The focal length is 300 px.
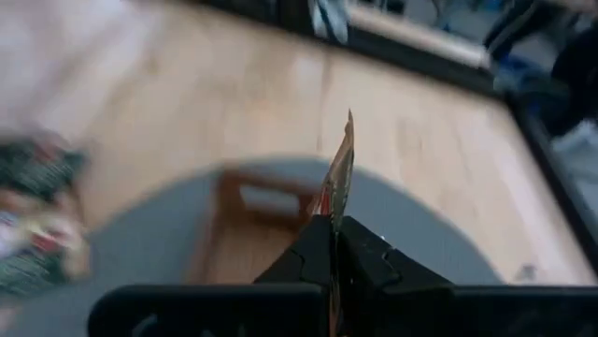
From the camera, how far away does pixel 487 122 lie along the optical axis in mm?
426

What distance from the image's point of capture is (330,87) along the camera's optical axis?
37.4 cm

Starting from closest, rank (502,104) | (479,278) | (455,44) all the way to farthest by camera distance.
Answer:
1. (479,278)
2. (502,104)
3. (455,44)

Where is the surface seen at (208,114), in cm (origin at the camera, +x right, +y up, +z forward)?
(-8.8, 5.4, 29.3)

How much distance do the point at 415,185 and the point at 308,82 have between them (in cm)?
17.2

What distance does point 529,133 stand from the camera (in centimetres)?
41.9

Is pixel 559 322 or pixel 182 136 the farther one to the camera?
pixel 182 136

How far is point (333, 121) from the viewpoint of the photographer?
0.337 metres

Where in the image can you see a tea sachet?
(339,173)

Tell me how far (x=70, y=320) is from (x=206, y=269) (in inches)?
3.03

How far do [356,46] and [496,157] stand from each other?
0.768ft

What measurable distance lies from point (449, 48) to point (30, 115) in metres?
0.570

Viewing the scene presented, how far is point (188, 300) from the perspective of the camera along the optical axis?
0.036 metres

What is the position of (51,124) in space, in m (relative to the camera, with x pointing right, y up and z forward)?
(-0.200, 0.038, 0.241)

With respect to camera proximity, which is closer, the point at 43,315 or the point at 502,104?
the point at 43,315

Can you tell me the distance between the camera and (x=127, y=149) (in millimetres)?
247

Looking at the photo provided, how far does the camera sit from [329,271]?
0.065m

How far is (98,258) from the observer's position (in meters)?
0.192
